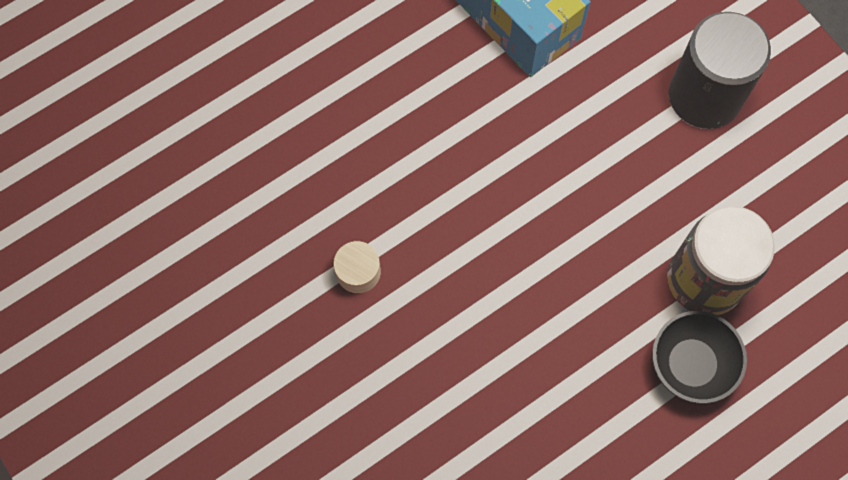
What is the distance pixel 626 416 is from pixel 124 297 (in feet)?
1.587

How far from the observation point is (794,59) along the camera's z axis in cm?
118.0

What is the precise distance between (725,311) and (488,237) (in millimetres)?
232

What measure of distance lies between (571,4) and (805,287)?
349 mm

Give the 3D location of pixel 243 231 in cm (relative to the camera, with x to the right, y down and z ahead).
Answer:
(-17.4, -0.8, 112.8)

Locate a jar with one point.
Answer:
(721, 260)

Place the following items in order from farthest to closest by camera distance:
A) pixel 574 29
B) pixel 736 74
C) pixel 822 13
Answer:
pixel 822 13
pixel 574 29
pixel 736 74

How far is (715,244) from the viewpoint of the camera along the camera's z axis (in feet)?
3.282

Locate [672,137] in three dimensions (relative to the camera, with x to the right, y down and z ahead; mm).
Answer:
(246, -101, 1155)

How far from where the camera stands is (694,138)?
1.155m

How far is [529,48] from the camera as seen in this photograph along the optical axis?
112.7 centimetres

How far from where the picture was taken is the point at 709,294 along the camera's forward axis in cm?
103.2

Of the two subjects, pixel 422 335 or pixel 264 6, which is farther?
pixel 264 6

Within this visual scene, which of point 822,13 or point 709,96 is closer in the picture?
point 709,96

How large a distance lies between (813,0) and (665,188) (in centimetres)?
111.0

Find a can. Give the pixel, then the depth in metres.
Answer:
(719, 69), 1.056 metres

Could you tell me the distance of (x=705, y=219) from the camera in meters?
1.007

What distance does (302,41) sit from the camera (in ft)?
3.906

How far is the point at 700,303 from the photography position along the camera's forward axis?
3.488 feet
